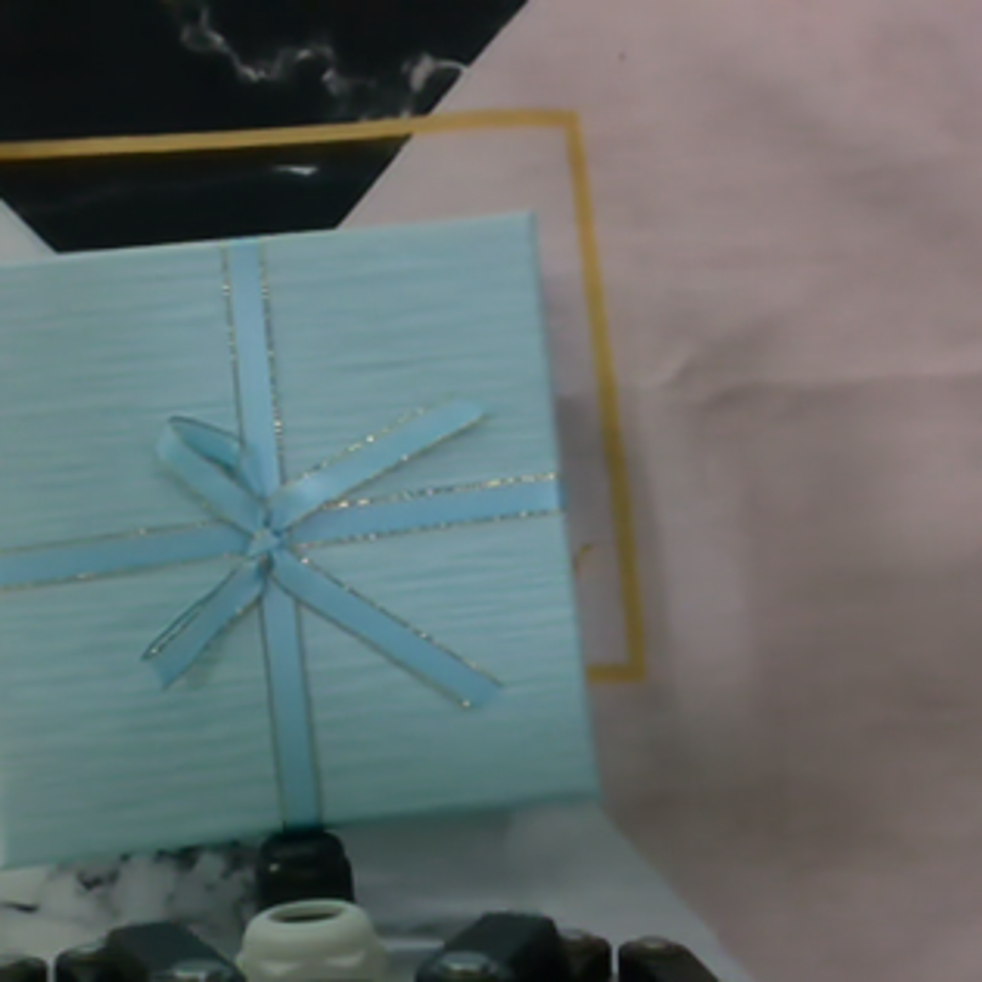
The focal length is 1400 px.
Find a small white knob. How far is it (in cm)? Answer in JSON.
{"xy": [306, 943], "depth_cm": 25.8}
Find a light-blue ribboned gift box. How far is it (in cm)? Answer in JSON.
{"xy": [253, 408], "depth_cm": 35.3}
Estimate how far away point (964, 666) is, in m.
0.434
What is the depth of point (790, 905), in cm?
42.8
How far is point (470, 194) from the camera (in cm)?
42.7
